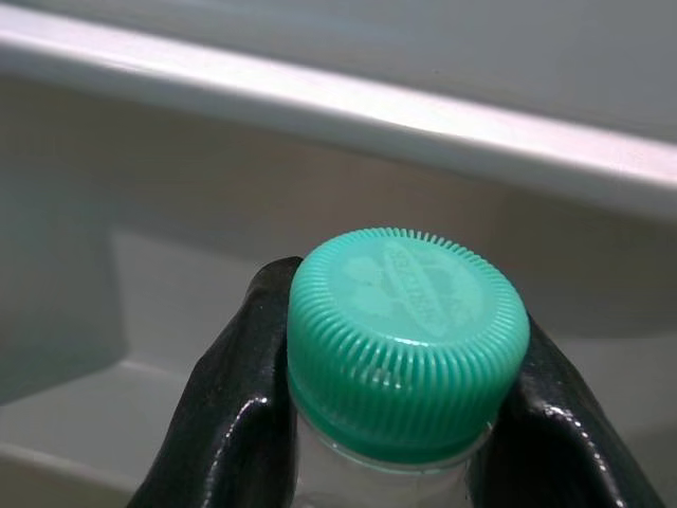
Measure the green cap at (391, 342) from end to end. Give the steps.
True size ≈ 3.3 cm
Opposite edges: (290, 303), (509, 387)
Size in pixels = √((509 - 290)² + (387 - 303)²) = 235 px
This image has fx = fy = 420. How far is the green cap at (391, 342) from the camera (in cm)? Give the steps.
Depth = focal length × true size / size in pixels = 420 × 3.3 / 235 = 5.9 cm
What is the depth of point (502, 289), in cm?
6.7
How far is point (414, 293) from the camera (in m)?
0.062
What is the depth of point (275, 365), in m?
0.061
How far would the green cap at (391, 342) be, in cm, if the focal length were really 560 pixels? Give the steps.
Depth = focal length × true size / size in pixels = 560 × 3.3 / 235 = 7.9 cm
